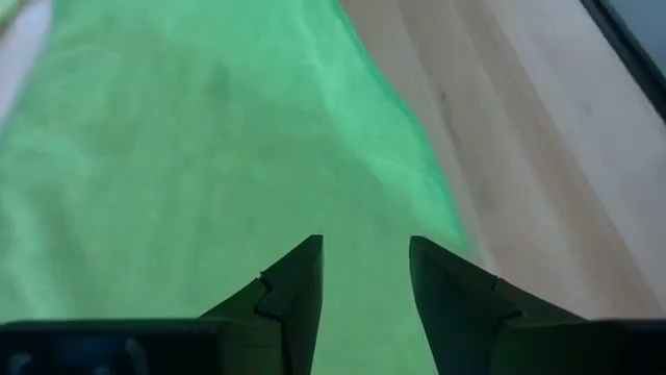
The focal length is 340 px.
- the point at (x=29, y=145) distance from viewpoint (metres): 0.227
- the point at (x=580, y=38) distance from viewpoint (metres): 0.247
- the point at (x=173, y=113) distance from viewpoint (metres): 0.232
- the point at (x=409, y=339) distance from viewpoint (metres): 0.171
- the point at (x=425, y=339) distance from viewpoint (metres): 0.171
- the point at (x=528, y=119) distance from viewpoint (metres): 0.221
